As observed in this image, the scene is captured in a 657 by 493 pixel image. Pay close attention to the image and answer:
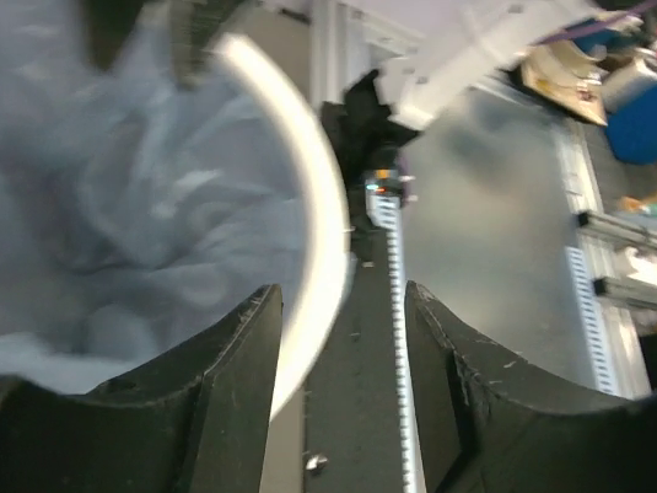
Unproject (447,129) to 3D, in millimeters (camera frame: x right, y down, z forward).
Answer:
(192, -188, 766)

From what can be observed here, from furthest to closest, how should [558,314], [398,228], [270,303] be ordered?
[558,314] → [398,228] → [270,303]

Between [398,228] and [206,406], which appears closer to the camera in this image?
[206,406]

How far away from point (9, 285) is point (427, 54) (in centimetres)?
40.6

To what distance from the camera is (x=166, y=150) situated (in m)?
0.29

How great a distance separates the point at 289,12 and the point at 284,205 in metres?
0.58

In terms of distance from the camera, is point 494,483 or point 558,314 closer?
point 494,483

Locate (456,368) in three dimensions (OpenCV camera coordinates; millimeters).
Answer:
(22, 21, 84)

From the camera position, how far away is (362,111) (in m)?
0.51

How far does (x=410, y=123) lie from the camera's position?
0.49m

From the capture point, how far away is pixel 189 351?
0.09 meters

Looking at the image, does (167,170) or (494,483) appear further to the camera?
(167,170)

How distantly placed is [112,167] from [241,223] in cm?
9.3

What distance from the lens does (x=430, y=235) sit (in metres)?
0.66

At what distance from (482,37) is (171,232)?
0.31 meters

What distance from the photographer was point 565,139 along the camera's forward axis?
920 mm

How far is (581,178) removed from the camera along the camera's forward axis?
0.89 metres

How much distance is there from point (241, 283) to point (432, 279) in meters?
0.42

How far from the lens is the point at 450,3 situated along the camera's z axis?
0.76 metres

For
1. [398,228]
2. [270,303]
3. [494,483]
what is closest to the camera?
[494,483]

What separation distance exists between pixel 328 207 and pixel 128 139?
0.13m

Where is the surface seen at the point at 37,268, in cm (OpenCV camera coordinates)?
(-23.1, 1.7, 38.2)

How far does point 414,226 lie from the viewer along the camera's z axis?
0.65 meters
